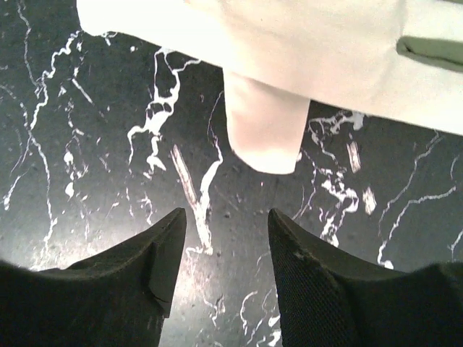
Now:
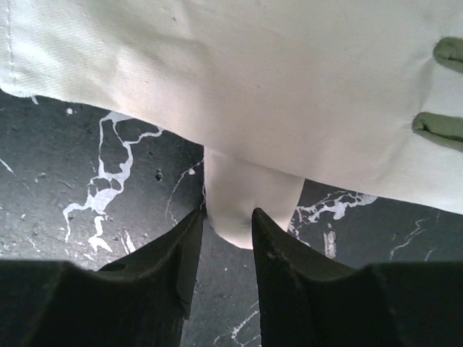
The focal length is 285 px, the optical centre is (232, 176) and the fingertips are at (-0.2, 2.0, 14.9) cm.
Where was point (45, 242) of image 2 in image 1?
[114, 163]
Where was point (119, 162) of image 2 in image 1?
[170, 87]
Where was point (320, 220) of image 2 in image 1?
[341, 131]
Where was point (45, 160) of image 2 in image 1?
[115, 90]
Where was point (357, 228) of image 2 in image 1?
[376, 139]
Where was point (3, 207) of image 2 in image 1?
[84, 133]
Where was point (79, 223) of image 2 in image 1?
[140, 144]
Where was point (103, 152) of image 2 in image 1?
[157, 80]
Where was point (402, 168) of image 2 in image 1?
[393, 88]
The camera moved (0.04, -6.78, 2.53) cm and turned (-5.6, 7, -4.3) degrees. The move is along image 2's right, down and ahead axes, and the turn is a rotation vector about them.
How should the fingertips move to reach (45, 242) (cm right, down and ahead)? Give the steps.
Same point in image 1: (114, 163)
Lens distortion: small
Corrected for the turn = (114, 163) rotated by (5.6, -7, 4.3) degrees = (72, 122)
Parallax in y = 122 - 242 = -120 px
Pixels from centre = 122 - 176 = -54 px
Depth = (focal length * move down - pixels from centre * move ahead) / parallax = (285 * (-6.78) - (-54) * 2.53) / (-120) = (-1932.3 - (-136.62)) / (-120) = -1795.68 / (-120) = 15.0 cm
Right of the camera = (x - centre x) * depth / focal length = (45 - 232) * 15.0 / 285 = -9.8 cm
Down from the camera = (y - centre y) * depth / focal length = (242 - 176) * 15.0 / 285 = 3.5 cm
From the fingertips = (right, down, depth) - fingertips = (-9.8, 3.5, 15.0) - (-0.2, 2.0, 14.9) = (-9.6, 1.5, 0.1) cm
Would the fingertips close on that exact spot? no
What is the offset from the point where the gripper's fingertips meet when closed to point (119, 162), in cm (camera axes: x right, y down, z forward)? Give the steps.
Same point in image 1: (170, 87)
Lens distortion: small
Corrected for the turn = (170, 87) rotated by (5.6, -7, 4.3) degrees = (138, 45)
Parallax in y = 45 - 162 = -117 px
Pixels from centre = 45 - 176 = -131 px
Depth = (focal length * move down - pixels from centre * move ahead) / parallax = (285 * (-6.78) - (-131) * 2.53) / (-117) = (-1932.3 - (-331.43)) / (-117) = -1600.87 / (-117) = 13.7 cm
Right of the camera = (x - centre x) * depth / focal length = (119 - 232) * 13.7 / 285 = -5.4 cm
Down from the camera = (y - centre y) * depth / focal length = (162 - 176) * 13.7 / 285 = -0.7 cm
From the fingertips = (right, down, depth) - fingertips = (-5.4, -0.7, 13.7) - (-0.2, 2.0, 14.9) = (-5.2, -2.7, -1.2) cm
Would the fingertips close on that exact spot? no
